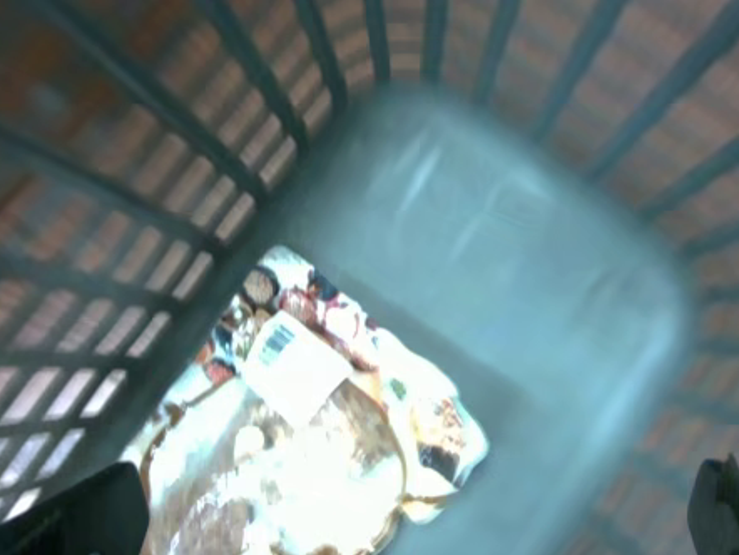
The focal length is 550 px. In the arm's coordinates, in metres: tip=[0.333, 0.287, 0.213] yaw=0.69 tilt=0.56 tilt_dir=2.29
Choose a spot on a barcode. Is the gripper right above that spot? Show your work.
Barcode: pixel (280, 338)
Going straight down, the gripper lands at: (425, 406)
Offset right in the picture: about -0.072 m
Offset up in the picture: about 0.032 m
Picture right, in the arm's axes = (cos(yaw), sin(yaw)) = (cos(0.69), sin(0.69)) = (0.771, 0.637)
Picture up, in the arm's axes = (-sin(yaw), cos(yaw)) = (-0.637, 0.771)
Move = offset right * picture right + offset up * picture up = -0.072 * (0.771, 0.637) + 0.032 * (-0.637, 0.771) = (-0.076, -0.021) m
Target = tip + move = (0.333, 0.287) + (-0.076, -0.021) = (0.257, 0.266) m
Length of the move = sqrt((-0.076)^2 + (-0.021)^2) = 0.079 m
Lined up (within 0.02 m)? 0.079 >= 0.02, so no
